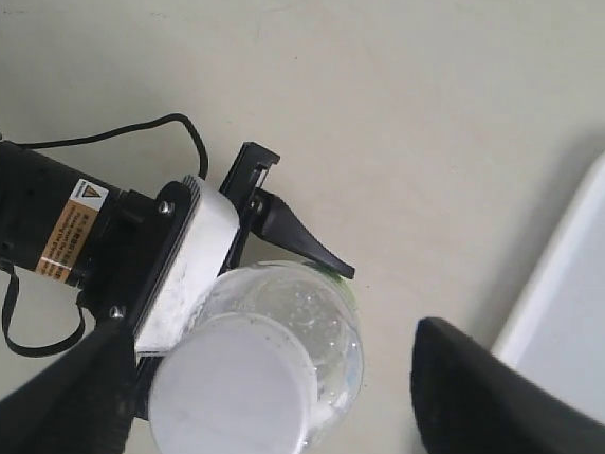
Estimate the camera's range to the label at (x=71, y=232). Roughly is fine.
About 0.26 metres from the camera.
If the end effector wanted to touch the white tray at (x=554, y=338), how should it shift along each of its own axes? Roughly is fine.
The gripper should go 0.18 metres right, 0.11 metres down and 0.18 metres forward.
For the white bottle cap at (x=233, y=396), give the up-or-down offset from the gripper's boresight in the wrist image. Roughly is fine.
Approximately 0.01 metres down.
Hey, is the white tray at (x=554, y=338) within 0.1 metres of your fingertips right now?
Nope.
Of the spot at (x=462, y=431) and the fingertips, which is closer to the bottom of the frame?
The spot at (x=462, y=431) is nearer the bottom of the frame than the fingertips.
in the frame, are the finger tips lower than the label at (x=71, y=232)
Yep.
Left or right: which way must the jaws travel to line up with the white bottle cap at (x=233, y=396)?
Going by the photo, left.
